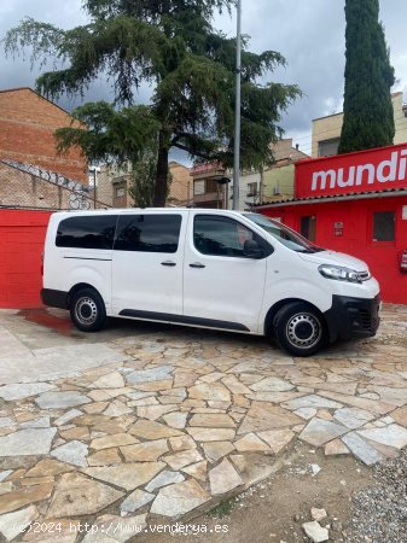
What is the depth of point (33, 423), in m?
3.61
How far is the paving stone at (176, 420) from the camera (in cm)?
370.3
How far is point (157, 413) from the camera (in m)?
3.89
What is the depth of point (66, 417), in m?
3.75
